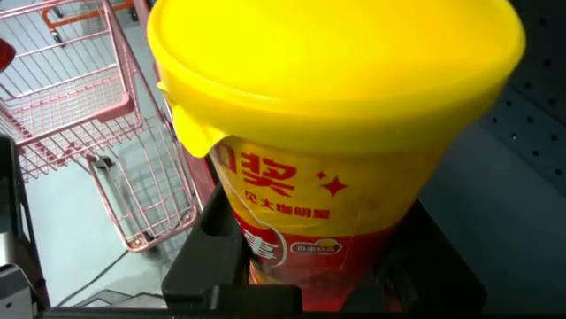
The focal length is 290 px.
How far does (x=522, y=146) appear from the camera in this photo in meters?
0.296

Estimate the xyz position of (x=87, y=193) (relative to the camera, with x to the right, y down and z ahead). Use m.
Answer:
(-0.867, 0.146, 1.281)

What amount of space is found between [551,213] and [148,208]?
124.1 centimetres

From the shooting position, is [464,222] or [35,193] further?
[35,193]

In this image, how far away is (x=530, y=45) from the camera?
264 millimetres

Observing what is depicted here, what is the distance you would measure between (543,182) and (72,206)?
5.019 ft

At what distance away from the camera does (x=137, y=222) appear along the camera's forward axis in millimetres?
1164

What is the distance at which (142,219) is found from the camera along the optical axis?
120.3 centimetres

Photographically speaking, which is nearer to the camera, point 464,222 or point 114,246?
point 464,222

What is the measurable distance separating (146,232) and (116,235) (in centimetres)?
13.2

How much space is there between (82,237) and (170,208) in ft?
1.181

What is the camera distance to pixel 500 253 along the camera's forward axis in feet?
0.817

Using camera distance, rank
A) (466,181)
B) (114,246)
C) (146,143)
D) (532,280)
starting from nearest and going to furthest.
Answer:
(532,280) → (466,181) → (114,246) → (146,143)

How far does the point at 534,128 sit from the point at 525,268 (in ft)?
0.436

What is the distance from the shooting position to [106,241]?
1.166 m

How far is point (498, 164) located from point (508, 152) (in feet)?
0.070

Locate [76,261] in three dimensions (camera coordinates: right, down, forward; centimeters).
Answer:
(-79.3, 38.8, 111.2)

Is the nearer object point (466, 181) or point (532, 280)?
point (532, 280)

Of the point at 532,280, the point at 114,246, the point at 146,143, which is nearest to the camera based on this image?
the point at 532,280

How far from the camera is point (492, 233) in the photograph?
259mm

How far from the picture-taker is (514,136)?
30.2 cm

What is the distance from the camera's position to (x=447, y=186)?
0.936ft

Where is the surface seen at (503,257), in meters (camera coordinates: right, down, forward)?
(0.186, 0.082, 0.247)
